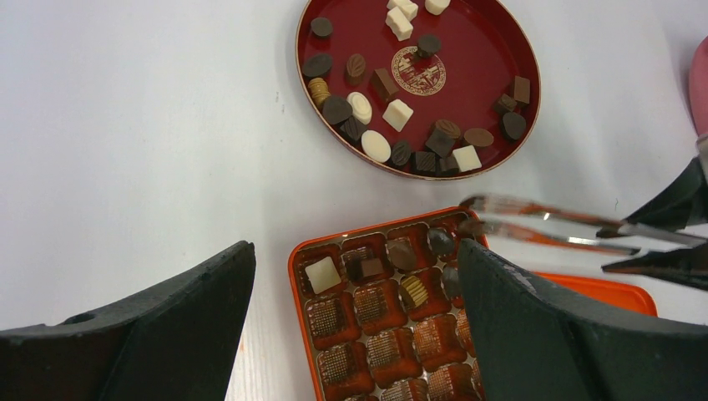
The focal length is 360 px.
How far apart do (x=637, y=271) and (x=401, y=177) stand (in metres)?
0.232

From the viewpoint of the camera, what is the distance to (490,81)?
0.463 m

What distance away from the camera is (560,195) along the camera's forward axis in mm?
437

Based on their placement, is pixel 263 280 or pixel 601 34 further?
pixel 601 34

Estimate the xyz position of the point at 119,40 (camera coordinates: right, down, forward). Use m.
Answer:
(-0.259, -0.174, 0.385)

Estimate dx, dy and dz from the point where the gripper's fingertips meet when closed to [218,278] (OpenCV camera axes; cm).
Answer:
(-4.0, 0.5, -4.1)

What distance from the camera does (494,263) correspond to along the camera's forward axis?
0.112m

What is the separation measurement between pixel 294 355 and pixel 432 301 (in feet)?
0.459

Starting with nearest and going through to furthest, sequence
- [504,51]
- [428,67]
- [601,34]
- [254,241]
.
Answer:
[254,241], [428,67], [504,51], [601,34]

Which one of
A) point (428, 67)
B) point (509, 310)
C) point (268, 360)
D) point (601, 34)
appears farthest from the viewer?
point (601, 34)

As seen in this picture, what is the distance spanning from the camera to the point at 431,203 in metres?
0.402

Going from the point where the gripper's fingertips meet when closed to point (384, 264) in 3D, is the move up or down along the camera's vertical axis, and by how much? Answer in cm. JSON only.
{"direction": "down", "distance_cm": 4.1}

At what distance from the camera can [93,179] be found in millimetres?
342

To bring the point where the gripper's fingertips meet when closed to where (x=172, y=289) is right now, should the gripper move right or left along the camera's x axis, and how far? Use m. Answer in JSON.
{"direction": "left", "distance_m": 0.046}

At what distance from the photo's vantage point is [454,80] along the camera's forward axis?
45.2 cm

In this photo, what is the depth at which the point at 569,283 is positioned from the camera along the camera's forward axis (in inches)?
15.85

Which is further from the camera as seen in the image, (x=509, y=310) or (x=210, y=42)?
(x=210, y=42)

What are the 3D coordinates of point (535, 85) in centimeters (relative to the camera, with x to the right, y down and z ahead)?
(22.2, -14.6, 45.1)

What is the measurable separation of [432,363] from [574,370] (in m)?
0.299

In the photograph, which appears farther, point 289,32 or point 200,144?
point 289,32

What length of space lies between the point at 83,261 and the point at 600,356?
39.0 cm

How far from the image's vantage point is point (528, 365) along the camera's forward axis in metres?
0.087

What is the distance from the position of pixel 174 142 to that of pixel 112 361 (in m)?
0.349

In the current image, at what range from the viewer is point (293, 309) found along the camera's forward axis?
34.4cm

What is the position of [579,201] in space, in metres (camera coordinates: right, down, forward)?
(0.269, 0.000, 0.440)

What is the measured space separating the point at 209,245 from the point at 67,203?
134mm

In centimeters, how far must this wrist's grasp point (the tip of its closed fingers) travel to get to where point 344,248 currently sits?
19.2
